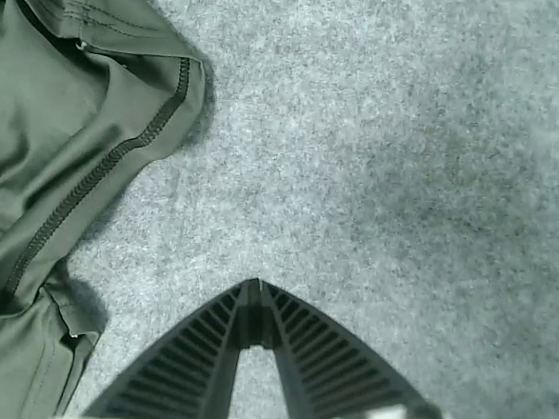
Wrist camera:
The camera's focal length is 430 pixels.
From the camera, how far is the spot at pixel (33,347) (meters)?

It's about 0.228 m away.

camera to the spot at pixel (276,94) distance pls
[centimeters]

Looks like 23.2 cm.

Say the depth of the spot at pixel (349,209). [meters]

The depth is 0.226 m.

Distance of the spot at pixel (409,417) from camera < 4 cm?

No

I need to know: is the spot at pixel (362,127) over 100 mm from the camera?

Yes

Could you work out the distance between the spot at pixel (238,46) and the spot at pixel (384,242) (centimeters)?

It's about 13.1 cm.

